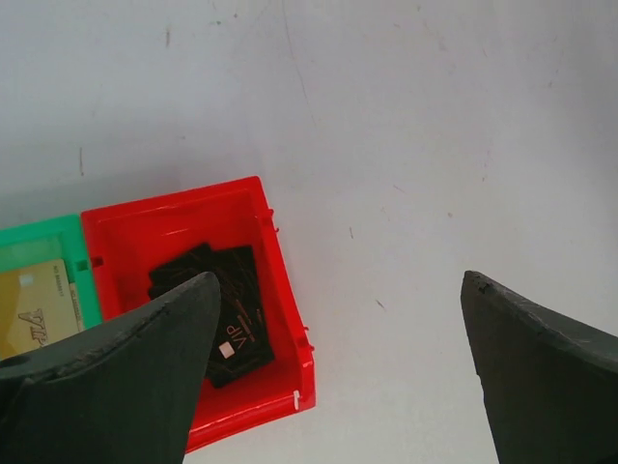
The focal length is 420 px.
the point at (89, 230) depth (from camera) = 28 cm
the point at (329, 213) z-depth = 39 cm
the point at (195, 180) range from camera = 38 cm
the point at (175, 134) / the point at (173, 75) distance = 6 cm
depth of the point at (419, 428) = 37 cm
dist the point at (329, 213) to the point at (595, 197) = 31 cm
